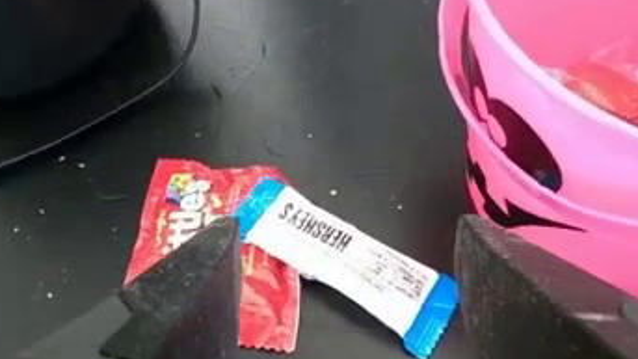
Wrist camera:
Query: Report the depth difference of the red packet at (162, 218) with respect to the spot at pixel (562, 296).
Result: approximately 183mm
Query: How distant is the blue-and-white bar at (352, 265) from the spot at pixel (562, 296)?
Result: approximately 163mm
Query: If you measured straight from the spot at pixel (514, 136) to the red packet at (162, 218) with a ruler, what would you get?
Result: approximately 151mm
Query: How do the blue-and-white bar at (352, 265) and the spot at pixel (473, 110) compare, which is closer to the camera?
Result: the spot at pixel (473, 110)
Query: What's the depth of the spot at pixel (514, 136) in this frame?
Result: approximately 183mm
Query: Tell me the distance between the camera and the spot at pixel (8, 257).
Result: approximately 266mm
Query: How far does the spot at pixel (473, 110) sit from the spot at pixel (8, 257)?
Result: approximately 209mm
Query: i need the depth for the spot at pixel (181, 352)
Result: approximately 66mm
